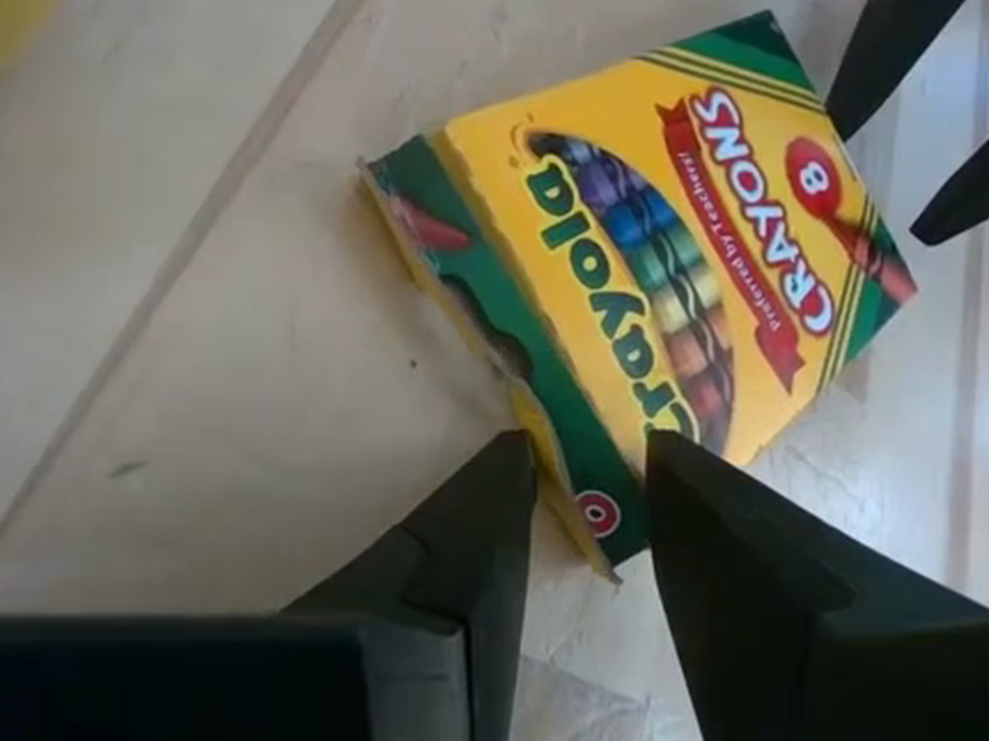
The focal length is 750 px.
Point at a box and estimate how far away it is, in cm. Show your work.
Location: (634, 221)
Edge pixels: (558, 85), (763, 444)
Apparent size = √((763 − 558)² + (444 − 85)²) = 413 px
Actual size ≈ 6.4 cm
Distance from the camera = focal length × actual size ÷ apparent size = 750 × 6.4 ÷ 413 = 11.6 cm
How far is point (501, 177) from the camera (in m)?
0.101
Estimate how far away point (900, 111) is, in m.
0.204
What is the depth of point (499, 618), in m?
0.073
